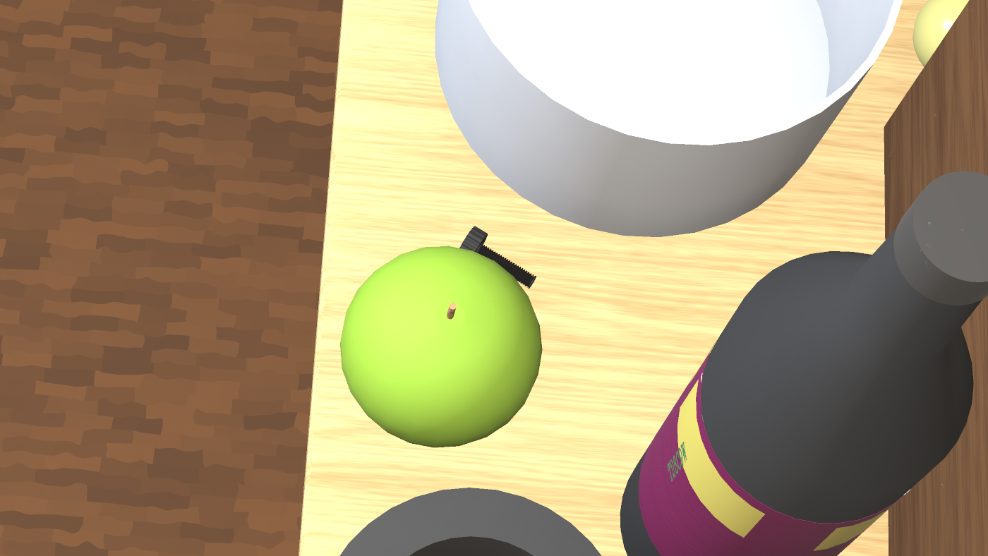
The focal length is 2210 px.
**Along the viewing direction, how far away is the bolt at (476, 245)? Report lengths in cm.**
~84.7 cm

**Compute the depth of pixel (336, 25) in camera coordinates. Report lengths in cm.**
~163.2 cm

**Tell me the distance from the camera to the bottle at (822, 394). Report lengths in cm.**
~62.4 cm

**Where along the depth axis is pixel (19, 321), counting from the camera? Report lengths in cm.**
~152.4 cm

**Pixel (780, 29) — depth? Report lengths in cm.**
~90.7 cm

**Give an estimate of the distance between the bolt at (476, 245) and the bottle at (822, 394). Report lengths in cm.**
~24.8 cm

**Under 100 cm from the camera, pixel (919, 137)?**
yes

